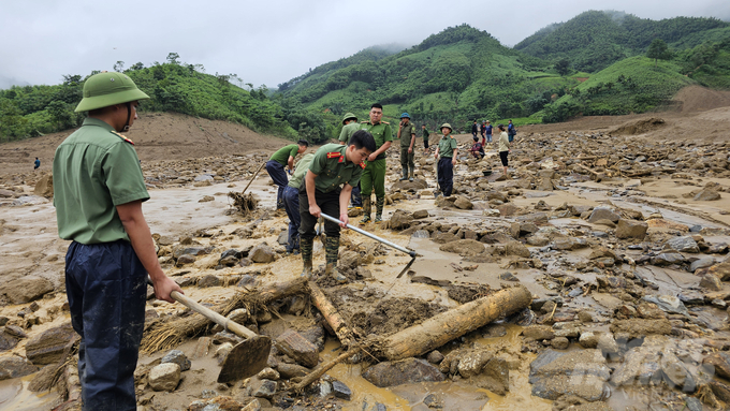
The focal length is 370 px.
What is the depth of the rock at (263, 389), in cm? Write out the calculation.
Edge pixels: (253, 391), (276, 391)
Physical span: about 15.0 cm
Span in the image = 276 - 253 = 23 px
Depth = focal length * physical span / span in the image = 370 * 15.0 / 23 = 241.3 cm
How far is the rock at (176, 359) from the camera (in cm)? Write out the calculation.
Edge pixels: (162, 357), (190, 368)
Physical span: about 20.8 cm
Span in the image = sqrt((190 - 162)^2 + (368 - 357)^2) = 30 px
Depth = focal length * physical span / span in the image = 370 * 20.8 / 30 = 256.5 cm
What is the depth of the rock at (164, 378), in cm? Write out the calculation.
Edge pixels: (148, 376), (180, 376)
Physical span: about 20.9 cm
Span in the image = 180 - 148 = 32 px
Depth = focal length * physical span / span in the image = 370 * 20.9 / 32 = 241.7 cm
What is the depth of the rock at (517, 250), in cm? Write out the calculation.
Edge pixels: (504, 247), (529, 251)
Physical span: about 32.8 cm
Span in the image = sqrt((529 - 504)^2 + (251 - 247)^2) = 25 px
Depth = focal length * physical span / span in the image = 370 * 32.8 / 25 = 485.4 cm
